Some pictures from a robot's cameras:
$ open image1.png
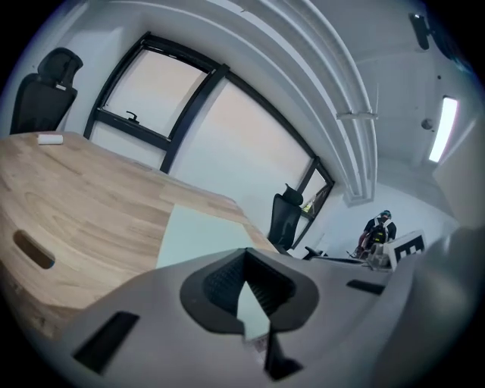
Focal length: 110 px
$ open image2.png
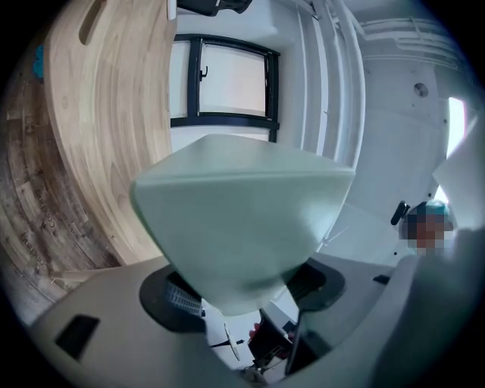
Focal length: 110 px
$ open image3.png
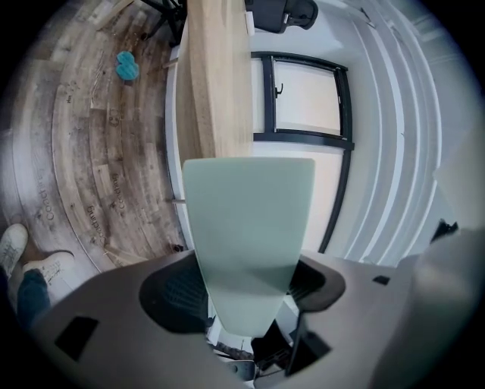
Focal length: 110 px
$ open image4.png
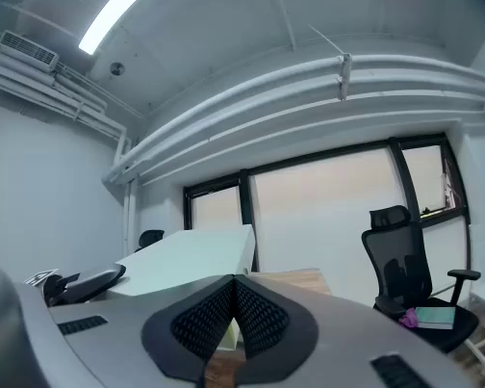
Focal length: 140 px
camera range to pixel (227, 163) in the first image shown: 116.3 cm
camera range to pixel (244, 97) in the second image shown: 98.3 cm
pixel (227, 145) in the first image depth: 109.2 cm
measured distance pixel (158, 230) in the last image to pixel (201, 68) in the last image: 222.7 cm
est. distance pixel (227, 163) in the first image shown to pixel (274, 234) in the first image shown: 84.6 cm
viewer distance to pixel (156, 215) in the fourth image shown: 182.2 cm
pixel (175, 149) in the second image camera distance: 97.6 cm
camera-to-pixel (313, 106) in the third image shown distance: 88.4 cm
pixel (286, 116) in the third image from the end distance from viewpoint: 105.4 cm
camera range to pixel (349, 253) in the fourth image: 115.2 cm
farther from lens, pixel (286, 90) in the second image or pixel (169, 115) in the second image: pixel (286, 90) in the second image
